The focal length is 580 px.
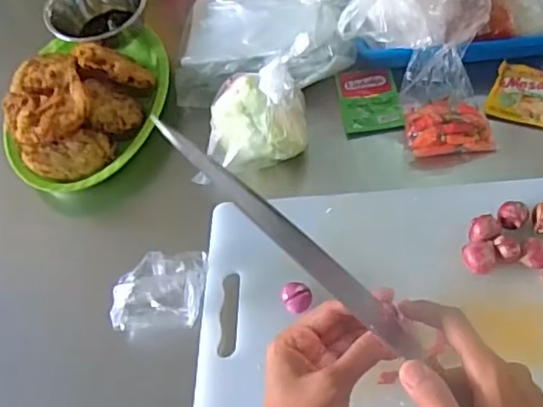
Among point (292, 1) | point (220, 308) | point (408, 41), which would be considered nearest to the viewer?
point (220, 308)

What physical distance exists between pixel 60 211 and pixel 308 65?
299 millimetres

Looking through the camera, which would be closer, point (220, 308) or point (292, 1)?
point (220, 308)

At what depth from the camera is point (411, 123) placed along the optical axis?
0.580 meters

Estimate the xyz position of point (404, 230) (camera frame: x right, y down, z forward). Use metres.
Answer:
(0.122, 0.024, 0.518)

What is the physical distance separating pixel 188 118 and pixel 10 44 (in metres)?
0.437

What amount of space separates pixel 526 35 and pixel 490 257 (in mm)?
296

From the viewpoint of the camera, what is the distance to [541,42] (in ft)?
1.990

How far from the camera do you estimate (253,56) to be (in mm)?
642

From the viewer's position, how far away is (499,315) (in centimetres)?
46.3

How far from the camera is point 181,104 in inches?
26.38

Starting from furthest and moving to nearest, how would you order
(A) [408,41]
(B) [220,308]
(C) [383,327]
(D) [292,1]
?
(D) [292,1], (A) [408,41], (B) [220,308], (C) [383,327]

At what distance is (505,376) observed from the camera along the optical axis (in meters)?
0.304

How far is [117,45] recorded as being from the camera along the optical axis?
2.306ft

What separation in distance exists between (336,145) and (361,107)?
5.2cm

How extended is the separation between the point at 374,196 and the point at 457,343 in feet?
0.794

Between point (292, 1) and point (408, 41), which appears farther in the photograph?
point (292, 1)

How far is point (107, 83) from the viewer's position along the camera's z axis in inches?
25.75

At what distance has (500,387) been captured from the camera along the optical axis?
0.300 m

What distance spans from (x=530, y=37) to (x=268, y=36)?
0.290 meters

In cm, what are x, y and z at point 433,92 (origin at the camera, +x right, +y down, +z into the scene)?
(17.5, -12.0, 60.5)

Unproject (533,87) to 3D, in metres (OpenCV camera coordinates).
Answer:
(0.291, -0.130, 0.605)
